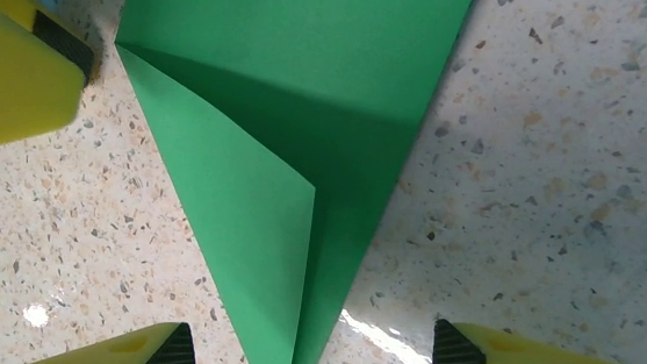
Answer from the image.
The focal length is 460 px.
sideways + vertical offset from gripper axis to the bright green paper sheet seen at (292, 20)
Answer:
6 mm left / 55 mm up
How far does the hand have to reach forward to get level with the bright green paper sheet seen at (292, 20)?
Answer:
64 mm
